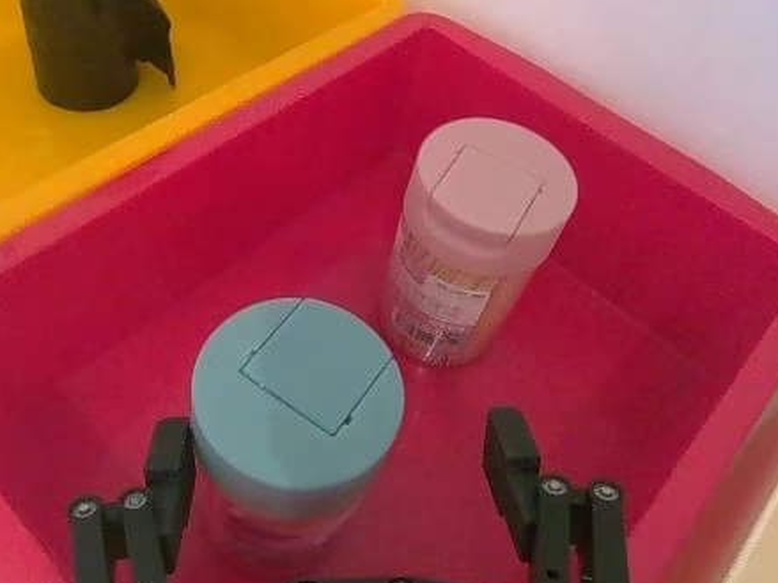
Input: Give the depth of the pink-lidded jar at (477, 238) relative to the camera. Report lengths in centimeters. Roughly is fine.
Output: The camera is 20 cm from the pink-lidded jar at (477, 238).
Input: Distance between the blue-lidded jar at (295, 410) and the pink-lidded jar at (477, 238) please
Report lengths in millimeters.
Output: That's roughly 81 mm.
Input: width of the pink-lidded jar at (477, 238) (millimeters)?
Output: Around 45 mm, I'd say.
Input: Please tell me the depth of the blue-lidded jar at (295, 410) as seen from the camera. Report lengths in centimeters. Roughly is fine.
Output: The blue-lidded jar at (295, 410) sits about 15 cm away.
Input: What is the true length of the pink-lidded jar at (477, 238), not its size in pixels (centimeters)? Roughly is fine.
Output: It measures roughly 9 cm.
